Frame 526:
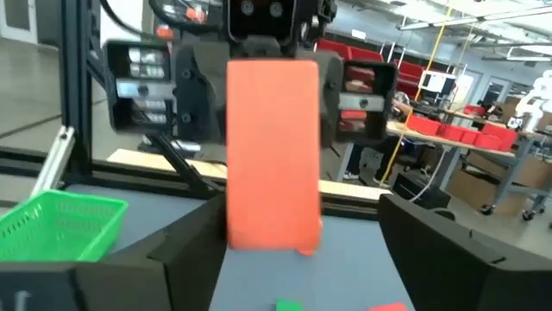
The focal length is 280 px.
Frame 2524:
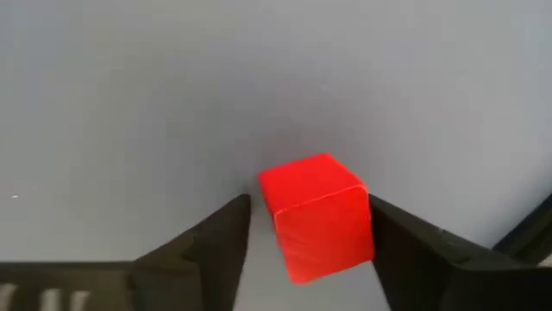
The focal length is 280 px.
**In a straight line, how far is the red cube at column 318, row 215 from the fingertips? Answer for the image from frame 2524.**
1.2 inches

